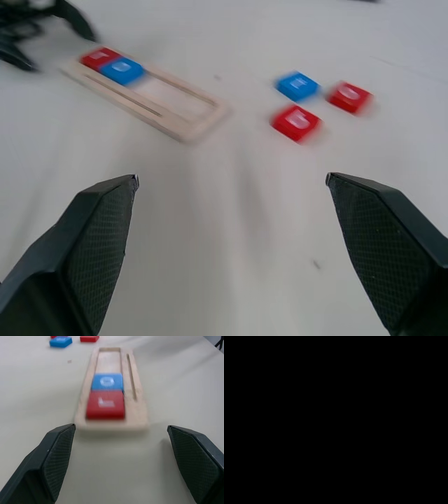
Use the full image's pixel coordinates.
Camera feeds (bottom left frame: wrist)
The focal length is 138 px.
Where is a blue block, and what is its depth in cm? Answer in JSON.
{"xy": [107, 382], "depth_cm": 12.7}
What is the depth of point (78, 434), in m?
0.109
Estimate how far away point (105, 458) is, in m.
0.094
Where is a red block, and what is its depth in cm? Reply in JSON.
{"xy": [105, 404], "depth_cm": 10.5}
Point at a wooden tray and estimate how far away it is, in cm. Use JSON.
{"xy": [111, 423], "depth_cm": 10.1}
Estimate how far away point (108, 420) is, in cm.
10.2
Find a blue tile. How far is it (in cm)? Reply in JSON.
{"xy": [61, 341], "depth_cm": 23.4}
